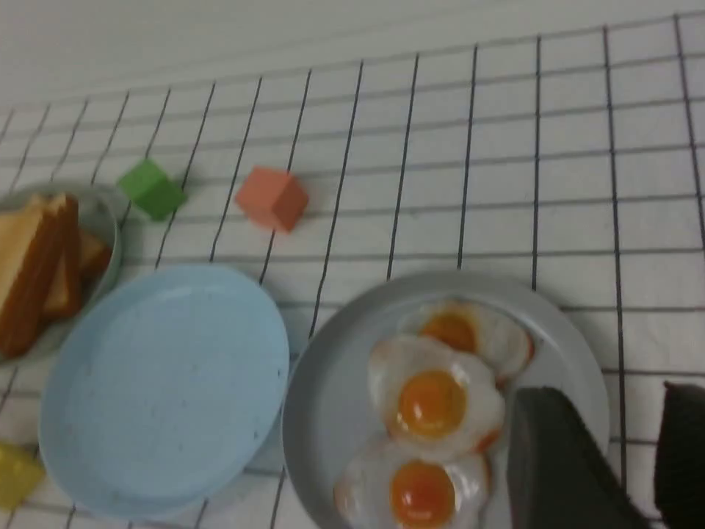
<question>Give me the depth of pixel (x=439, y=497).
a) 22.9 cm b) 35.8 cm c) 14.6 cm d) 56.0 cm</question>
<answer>b</answer>
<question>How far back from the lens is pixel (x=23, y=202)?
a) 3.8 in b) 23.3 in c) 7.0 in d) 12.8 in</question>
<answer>b</answer>
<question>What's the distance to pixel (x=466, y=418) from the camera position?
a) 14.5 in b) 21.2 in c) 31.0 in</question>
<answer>a</answer>
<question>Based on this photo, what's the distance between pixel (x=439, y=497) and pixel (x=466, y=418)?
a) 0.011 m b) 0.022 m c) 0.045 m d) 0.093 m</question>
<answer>c</answer>
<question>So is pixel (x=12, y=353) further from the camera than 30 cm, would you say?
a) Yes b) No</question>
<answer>a</answer>
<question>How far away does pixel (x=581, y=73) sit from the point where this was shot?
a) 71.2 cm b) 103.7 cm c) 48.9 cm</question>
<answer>c</answer>
